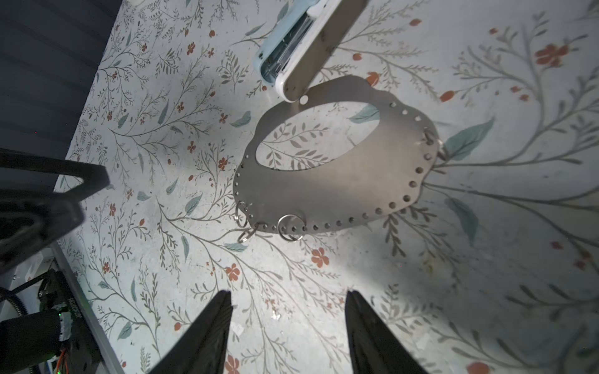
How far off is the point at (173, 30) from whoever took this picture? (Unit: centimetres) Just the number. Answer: 31.6
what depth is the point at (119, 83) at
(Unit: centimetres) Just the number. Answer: 37.0
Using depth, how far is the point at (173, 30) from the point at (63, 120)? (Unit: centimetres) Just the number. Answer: 35.3
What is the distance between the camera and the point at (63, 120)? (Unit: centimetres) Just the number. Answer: 45.2
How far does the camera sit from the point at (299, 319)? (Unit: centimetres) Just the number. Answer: 16.4
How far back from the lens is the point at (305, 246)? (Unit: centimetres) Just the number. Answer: 17.0
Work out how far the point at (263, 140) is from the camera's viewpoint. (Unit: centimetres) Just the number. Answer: 20.7
